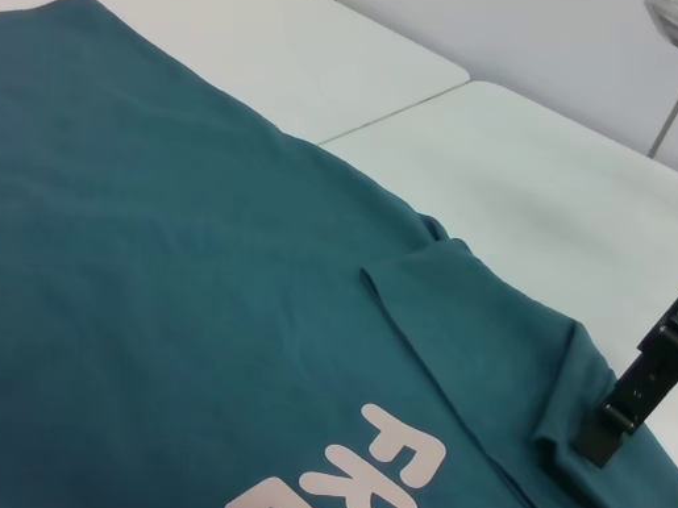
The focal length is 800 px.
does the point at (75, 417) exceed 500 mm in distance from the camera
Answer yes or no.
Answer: No
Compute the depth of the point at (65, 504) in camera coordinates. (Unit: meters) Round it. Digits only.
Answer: 0.31
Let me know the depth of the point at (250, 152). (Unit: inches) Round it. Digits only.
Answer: 22
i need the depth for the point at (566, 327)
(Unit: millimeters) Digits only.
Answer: 472
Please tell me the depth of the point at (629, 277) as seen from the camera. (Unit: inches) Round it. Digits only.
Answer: 23
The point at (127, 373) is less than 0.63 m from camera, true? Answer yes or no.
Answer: Yes
